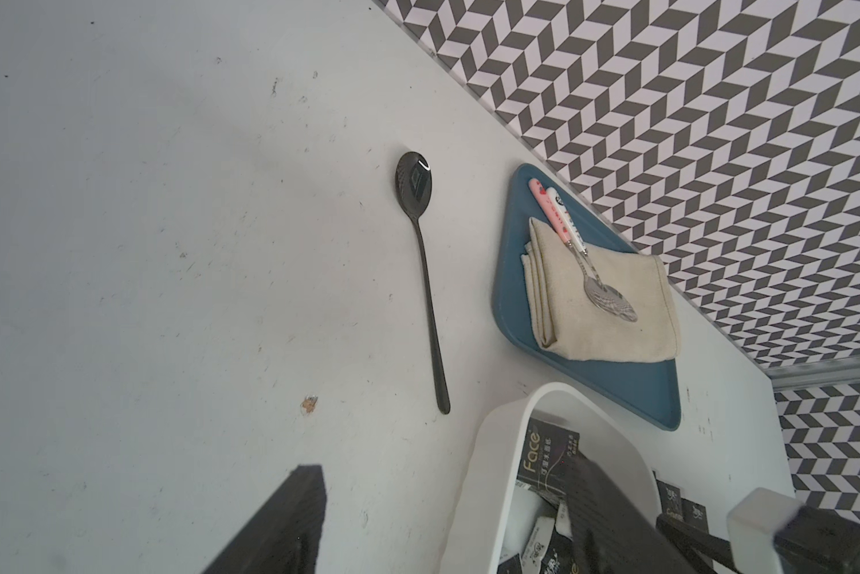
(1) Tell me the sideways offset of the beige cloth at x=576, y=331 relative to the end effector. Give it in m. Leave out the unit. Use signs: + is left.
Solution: -0.162
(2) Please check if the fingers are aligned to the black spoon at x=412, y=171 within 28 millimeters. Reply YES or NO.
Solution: YES
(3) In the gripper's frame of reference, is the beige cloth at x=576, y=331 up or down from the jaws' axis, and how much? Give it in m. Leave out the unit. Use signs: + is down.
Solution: 0.165
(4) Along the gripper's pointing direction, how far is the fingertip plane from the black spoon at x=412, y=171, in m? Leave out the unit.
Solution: 0.284
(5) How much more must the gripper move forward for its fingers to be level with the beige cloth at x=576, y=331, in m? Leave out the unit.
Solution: 0.257
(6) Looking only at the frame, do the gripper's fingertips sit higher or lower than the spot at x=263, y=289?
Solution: lower
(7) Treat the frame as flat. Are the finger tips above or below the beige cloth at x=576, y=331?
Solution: below
